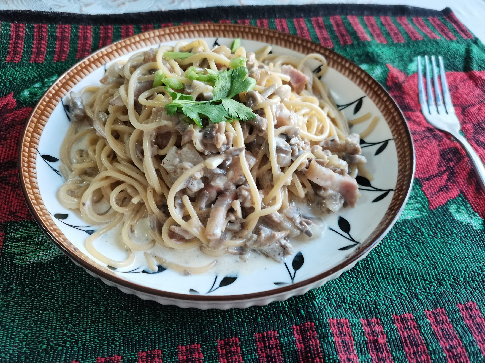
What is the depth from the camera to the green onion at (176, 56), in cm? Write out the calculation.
Edge pixels: (163, 54), (192, 54)
Actual size across the line of sight ~ 1.9 cm
Size in pixels = 192 - 163 = 29 px
Focal length ~ 360 px
Depth = focal length * actual size / size in pixels = 360 * 1.9 / 29 = 23.6 cm
